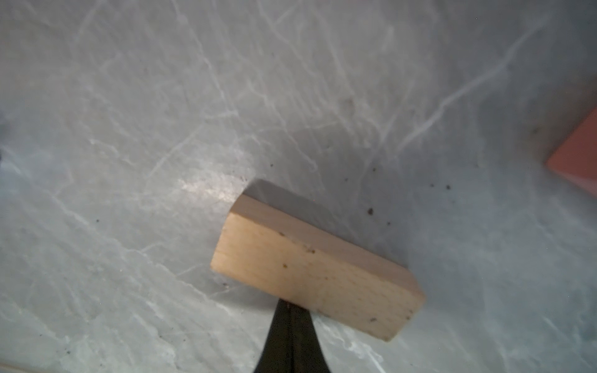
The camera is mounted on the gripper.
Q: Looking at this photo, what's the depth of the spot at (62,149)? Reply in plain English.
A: The photo places the spot at (62,149) at a depth of 8.1 cm.
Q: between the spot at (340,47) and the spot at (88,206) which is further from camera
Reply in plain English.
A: Between the spot at (340,47) and the spot at (88,206), the object deeper in the scene is the spot at (88,206).
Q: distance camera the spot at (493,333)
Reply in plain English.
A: Seen from the camera, the spot at (493,333) lies at a depth of 9.5 cm.
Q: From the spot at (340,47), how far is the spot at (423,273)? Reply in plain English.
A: The spot at (340,47) and the spot at (423,273) are 8.7 cm apart.
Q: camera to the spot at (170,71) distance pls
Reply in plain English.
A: Along the camera's viewing axis, the spot at (170,71) is 6.8 cm out.
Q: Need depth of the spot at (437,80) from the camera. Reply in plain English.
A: The spot at (437,80) has a depth from the camera of 6.4 cm.
